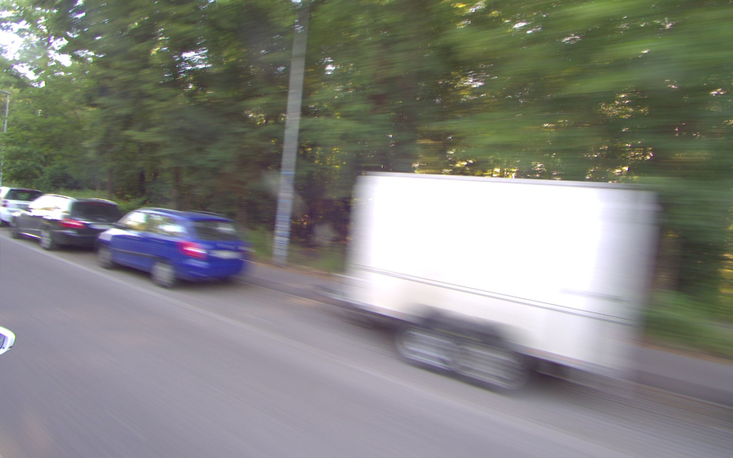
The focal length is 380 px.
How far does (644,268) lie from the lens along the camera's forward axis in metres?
7.31

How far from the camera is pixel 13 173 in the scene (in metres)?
27.1

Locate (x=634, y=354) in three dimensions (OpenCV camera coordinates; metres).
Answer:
(4.35, 1.82, 6.16)

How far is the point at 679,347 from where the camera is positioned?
6624 millimetres

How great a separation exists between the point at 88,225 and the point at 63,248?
1.70 meters

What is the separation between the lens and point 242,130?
11.8m

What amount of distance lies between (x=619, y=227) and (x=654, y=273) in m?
4.56

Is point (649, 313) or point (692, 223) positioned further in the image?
point (649, 313)

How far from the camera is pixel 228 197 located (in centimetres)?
1277

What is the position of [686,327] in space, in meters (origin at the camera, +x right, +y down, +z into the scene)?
(5.70, 1.52, 6.75)

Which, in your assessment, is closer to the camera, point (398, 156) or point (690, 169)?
point (690, 169)

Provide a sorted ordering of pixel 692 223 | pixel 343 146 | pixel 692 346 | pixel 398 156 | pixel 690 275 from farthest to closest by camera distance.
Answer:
pixel 690 275, pixel 398 156, pixel 343 146, pixel 692 346, pixel 692 223

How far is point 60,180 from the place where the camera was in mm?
25265

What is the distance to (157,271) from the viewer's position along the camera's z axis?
7579mm

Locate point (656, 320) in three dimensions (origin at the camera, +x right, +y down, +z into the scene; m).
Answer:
(5.38, 1.45, 7.03)

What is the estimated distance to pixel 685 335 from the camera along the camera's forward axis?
6.71 metres

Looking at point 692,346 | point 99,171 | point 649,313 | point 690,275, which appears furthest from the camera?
point 99,171

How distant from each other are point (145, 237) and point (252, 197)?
6.34 meters

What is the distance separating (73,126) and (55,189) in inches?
351

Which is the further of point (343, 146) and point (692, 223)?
point (343, 146)

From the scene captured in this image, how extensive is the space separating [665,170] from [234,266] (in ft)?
25.6

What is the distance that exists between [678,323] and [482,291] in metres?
5.06

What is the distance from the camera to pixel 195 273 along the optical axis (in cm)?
717
